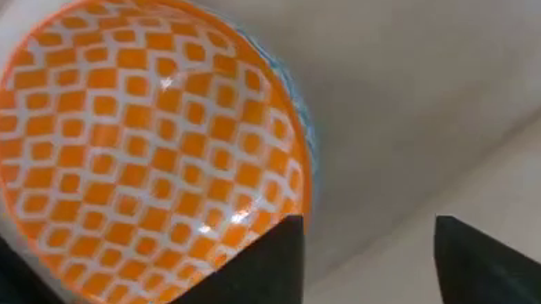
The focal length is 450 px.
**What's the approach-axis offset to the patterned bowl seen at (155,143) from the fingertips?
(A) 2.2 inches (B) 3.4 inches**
B

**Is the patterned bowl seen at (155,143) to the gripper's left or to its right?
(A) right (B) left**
B

